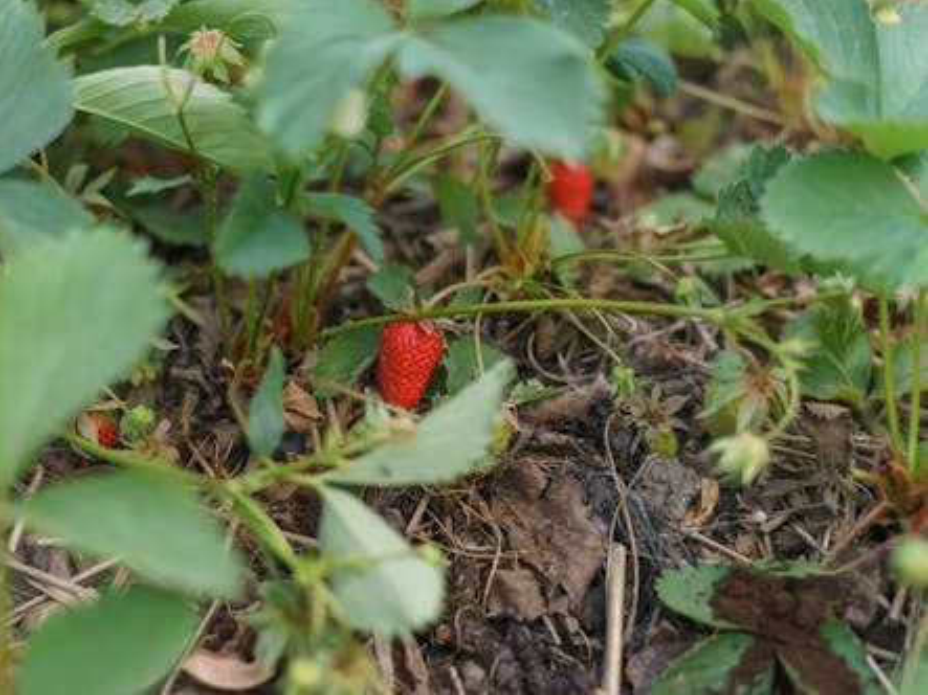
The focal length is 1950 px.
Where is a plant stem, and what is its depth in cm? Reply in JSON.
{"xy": [214, 264], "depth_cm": 61.6}
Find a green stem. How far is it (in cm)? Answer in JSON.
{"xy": [889, 373], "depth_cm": 58.8}
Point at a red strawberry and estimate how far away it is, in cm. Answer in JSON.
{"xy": [407, 361], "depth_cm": 62.9}
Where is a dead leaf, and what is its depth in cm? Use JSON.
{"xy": [225, 670], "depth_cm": 56.1}
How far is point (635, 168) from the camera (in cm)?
80.2
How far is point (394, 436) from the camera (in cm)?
53.2
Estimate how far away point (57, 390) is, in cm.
48.3
